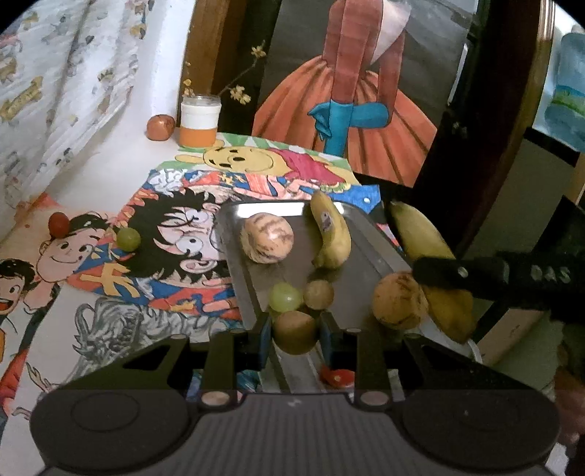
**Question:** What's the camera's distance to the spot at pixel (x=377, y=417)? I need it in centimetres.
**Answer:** The spot at pixel (x=377, y=417) lies at roughly 5.0 cm from the camera.

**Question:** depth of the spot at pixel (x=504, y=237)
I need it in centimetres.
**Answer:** The camera sees the spot at pixel (x=504, y=237) at a depth of 62.6 cm.

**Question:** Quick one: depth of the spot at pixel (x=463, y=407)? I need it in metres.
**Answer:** The spot at pixel (x=463, y=407) is at a depth of 0.047 m.

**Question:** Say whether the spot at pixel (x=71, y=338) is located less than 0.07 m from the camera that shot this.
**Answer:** No

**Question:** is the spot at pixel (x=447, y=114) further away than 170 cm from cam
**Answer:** No

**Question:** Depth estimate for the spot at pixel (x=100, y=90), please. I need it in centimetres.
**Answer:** The camera sees the spot at pixel (x=100, y=90) at a depth of 26.7 cm.

